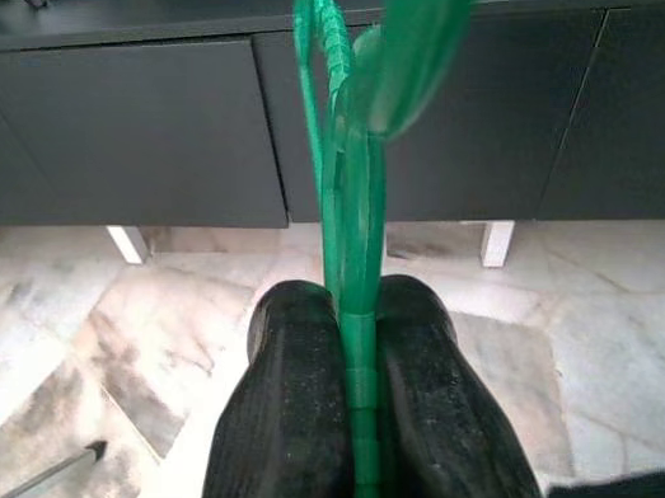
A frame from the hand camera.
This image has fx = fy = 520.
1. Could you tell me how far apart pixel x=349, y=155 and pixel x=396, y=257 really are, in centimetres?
Approximately 97.6 centimetres
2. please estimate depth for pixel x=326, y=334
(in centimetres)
Approximately 7.1 centimetres
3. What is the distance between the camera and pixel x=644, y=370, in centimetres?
Approximately 85.1 centimetres
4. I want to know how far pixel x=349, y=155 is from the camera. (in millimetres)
Approximately 70 millimetres
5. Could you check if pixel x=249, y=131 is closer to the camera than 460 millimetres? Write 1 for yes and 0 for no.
0
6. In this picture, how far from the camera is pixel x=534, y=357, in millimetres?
Approximately 884 millimetres
